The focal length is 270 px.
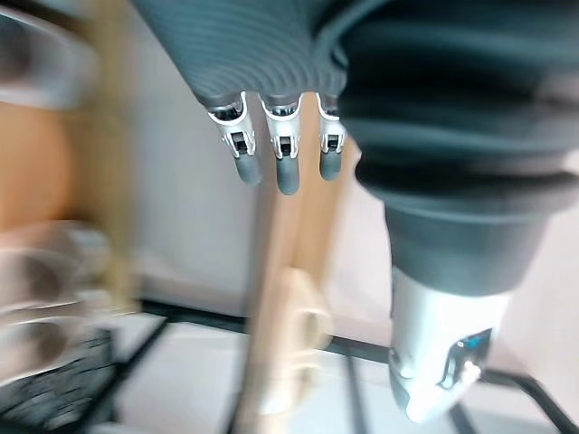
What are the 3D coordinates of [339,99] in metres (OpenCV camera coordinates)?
(0.010, -0.029, 0.063)

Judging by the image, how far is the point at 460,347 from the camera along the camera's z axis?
0.074 meters

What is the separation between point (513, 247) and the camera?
0.056 meters

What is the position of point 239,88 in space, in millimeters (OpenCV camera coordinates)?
(-16, -37, 75)

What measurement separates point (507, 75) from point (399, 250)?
0.131ft

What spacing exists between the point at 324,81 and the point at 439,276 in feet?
0.178

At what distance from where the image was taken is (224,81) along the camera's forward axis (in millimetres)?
72

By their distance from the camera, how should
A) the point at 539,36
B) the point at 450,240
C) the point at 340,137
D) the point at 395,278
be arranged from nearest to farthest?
1. the point at 539,36
2. the point at 450,240
3. the point at 395,278
4. the point at 340,137

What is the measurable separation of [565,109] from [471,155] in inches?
0.56

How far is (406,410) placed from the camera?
96mm

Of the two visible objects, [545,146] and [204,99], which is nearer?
[545,146]

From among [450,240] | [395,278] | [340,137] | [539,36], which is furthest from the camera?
[340,137]

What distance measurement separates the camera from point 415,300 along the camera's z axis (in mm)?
72

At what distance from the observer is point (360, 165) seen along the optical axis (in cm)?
6.9

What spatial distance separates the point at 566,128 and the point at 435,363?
0.221 ft

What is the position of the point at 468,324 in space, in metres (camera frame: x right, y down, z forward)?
(0.043, 0.025, 0.068)

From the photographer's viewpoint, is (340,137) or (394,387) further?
(340,137)

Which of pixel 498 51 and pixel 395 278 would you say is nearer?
pixel 498 51

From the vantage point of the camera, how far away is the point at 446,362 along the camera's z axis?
0.260 feet

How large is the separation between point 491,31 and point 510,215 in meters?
0.031

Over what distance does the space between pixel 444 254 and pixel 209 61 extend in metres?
0.069

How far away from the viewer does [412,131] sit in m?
0.051

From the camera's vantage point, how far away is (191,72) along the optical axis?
0.070m
